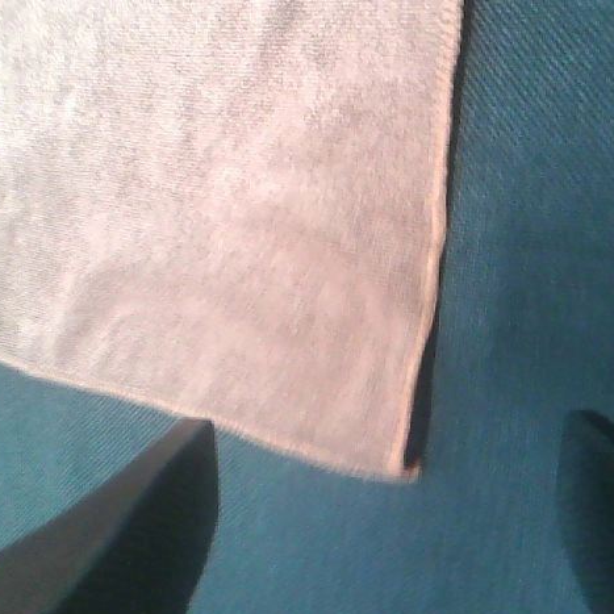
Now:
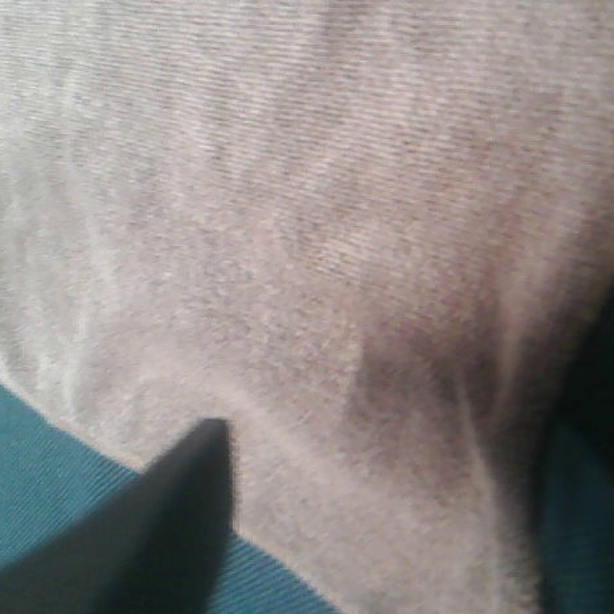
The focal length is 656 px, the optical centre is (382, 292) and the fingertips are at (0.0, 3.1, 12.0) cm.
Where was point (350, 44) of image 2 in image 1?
[277, 62]
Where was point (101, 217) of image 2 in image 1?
[94, 192]
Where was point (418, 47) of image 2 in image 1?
[318, 62]
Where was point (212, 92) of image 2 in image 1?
[183, 98]
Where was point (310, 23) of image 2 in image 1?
[252, 51]
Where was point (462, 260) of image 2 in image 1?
[351, 183]
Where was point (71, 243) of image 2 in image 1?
[62, 220]
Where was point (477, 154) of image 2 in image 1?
[355, 118]
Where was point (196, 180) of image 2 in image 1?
[170, 159]
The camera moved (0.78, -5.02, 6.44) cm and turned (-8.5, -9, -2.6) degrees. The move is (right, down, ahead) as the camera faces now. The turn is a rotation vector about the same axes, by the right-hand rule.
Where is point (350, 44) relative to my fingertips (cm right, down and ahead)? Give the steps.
In image 1: (277, 62)
Lens distortion: small
Without the rotation = (277, 62) rotated by (8.5, 9, 2.6) degrees = (391, -53)
Disparity in y = -53 - 44 = -97 px
Pixels from centre = -53 - 292 = -345 px
Depth = (focal length · move down - pixels from centre · move ahead) / disparity = (656 · (-5.02) - (-345) · 6.44) / (-97) = (-3293.12 - (-2221.8)) / (-97) = -1071.32 / (-97) = 11.0 cm
Right of the camera = (x - centre x) · depth / focal length = (350 - 382) · 11.0 / 656 = -0.5 cm
Down from the camera = (y - centre y) · depth / focal length = (44 - 292) · 11.0 / 656 = -4.2 cm
Offset = (right, down, depth) - fingertips = (-0.5, -4.2, 11.0) - (0.0, 3.1, 12.0) = (-0.5, -7.3, -1.0) cm
If I closed now, would that point be between the fingertips? no
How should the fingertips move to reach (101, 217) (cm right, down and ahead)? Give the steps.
In image 1: (94, 192)
Lens distortion: small
Without the rotation = (94, 192) rotated by (8.5, 9, 2.6) degrees = (209, 87)
Disparity in y = 87 - 217 = -130 px
Pixels from centre = 87 - 292 = -205 px
Depth = (focal length · move down - pixels from centre · move ahead) / disparity = (656 · (-5.02) - (-205) · 6.44) / (-130) = (-3293.12 - (-1320.2)) / (-130) = -1972.92 / (-130) = 15.2 cm
Right of the camera = (x - centre x) · depth / focal length = (101 - 382) · 15.2 / 656 = -6.5 cm
Down from the camera = (y - centre y) · depth / focal length = (217 - 292) · 15.2 / 656 = -1.7 cm
Offset = (right, down, depth) - fingertips = (-6.5, -1.7, 15.2) - (0.0, 3.1, 12.0) = (-6.5, -4.8, 3.2) cm
If I closed now, would that point be between the fingertips? no
